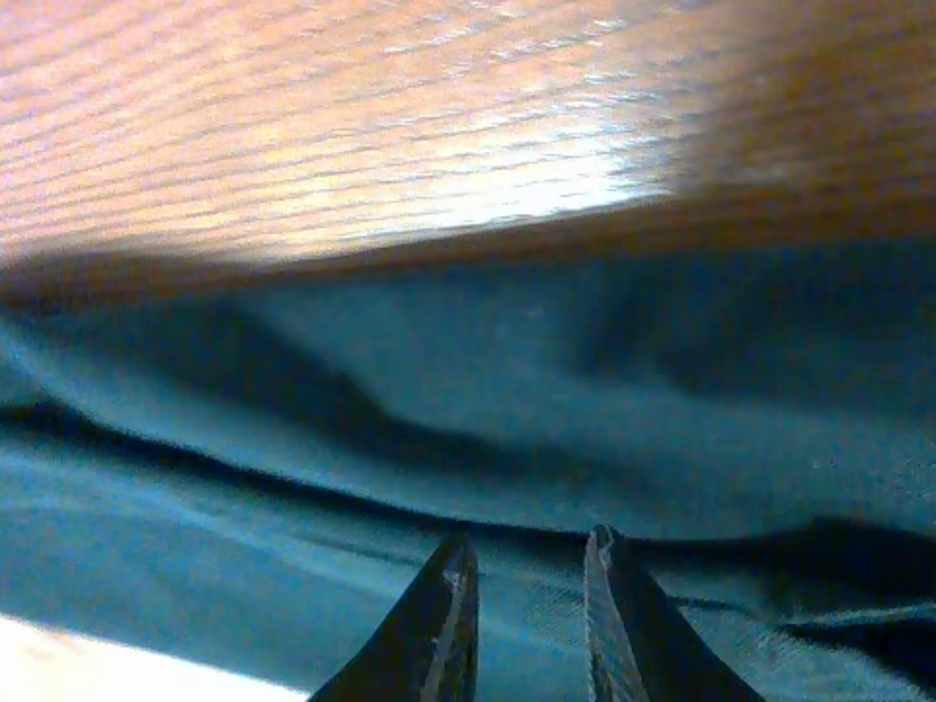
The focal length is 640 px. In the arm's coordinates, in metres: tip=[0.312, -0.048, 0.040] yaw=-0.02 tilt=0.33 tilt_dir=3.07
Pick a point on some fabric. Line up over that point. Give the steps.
Fabric: at (847, 418)
Where the gripper would land: (591, 440)
Offset right in the image ≈ 0.046 m
Offset up in the image ≈ 0.014 m
Image right, in the arm's axes = (cos(yaw), sin(yaw)) = (cos(-0.02), sin(-0.02)) = (1.000, -0.020)
Image up, in the arm's axes = (-sin(yaw), cos(yaw)) = (0.020, 1.000)
Move = offset right × image right + offset up × image up = 0.046 × (1.000, -0.020) + 0.014 × (0.020, 1.000) = (0.046, 0.013) m
Target = tip + move = (0.312, -0.048) + (0.046, 0.013) = (0.358, -0.035) m
Distance to move = √(0.046² + 0.013²) = 0.048 m
Lined up already (within 0.02 m)? 0.048 ≥ 0.02, so no
